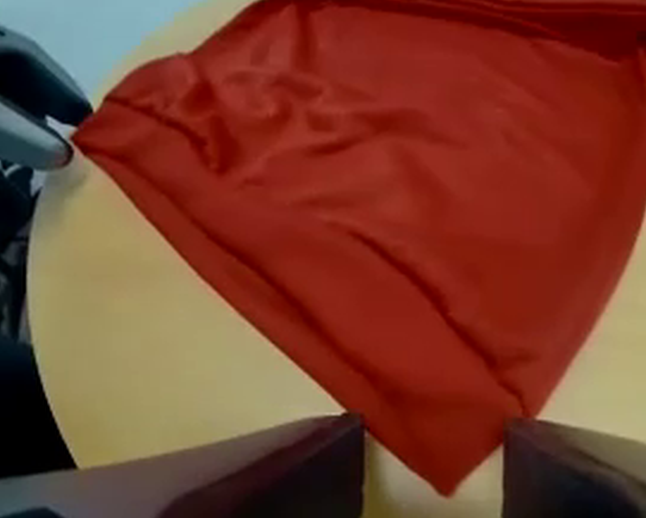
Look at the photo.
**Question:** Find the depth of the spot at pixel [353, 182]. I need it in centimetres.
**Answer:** 17.8 cm

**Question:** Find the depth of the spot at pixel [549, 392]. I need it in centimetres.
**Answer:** 10.7 cm

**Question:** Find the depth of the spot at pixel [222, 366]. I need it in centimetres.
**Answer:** 15.1 cm

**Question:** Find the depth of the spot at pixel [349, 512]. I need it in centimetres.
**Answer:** 9.1 cm

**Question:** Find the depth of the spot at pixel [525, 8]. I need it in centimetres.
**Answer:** 23.0 cm

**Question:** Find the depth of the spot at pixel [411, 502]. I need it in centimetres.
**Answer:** 10.5 cm

